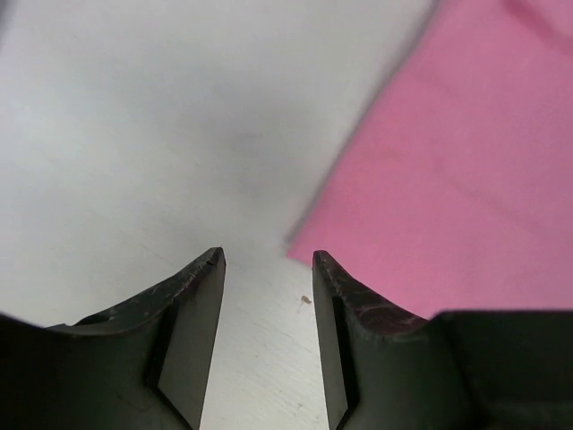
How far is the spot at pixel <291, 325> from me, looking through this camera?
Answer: about 243 mm
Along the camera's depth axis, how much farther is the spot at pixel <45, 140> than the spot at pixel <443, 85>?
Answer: about 34 mm
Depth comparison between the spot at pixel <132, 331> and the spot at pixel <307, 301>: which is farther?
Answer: the spot at pixel <307, 301>
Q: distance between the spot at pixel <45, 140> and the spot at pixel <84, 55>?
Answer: about 64 mm
